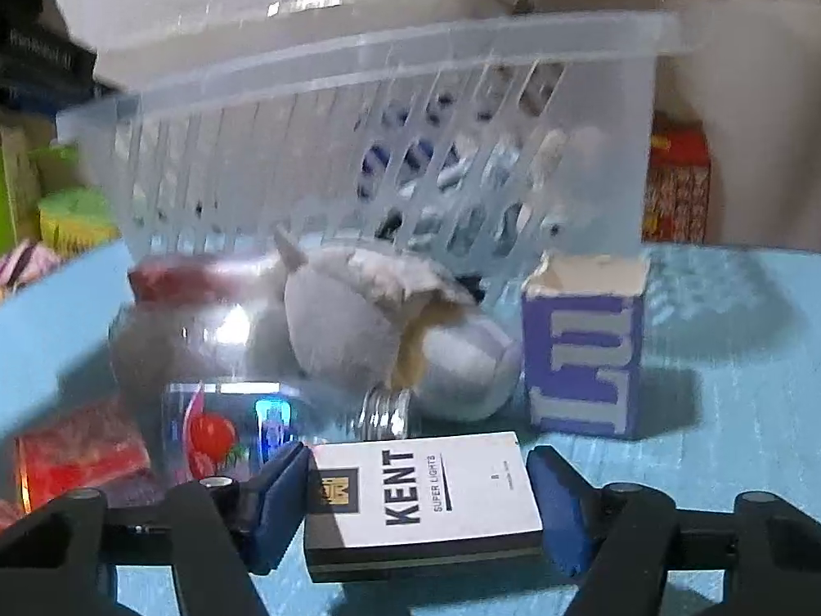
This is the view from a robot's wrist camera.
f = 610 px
Q: If you pan a magnifier upward starting at the photo's bottom edge, which of the grey plush or the cigarette pack does it pass over first?
A: The cigarette pack.
Q: If the camera focused exactly on the cigarette pack, would the grey plush be blurred because it lies in front of the focus or behind the focus?
A: Behind the focus.
Q: Suppose a depth sensor's output is colored so far things are bright and near things are dark. Which of the grey plush or the cigarette pack shows up brighter?
A: The grey plush.
Q: If y coordinates were measured upward from the bottom edge of the photo, which of the cigarette pack or the grey plush would have the smaller y?
A: The cigarette pack.
